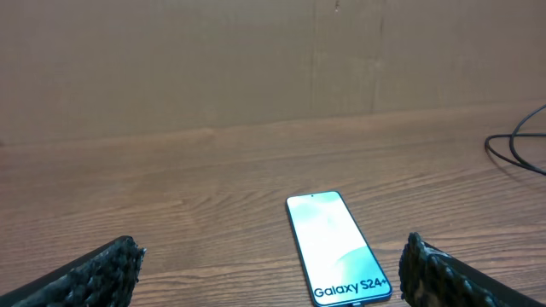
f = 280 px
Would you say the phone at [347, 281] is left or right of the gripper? right
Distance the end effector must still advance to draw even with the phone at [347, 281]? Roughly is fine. 11 centimetres
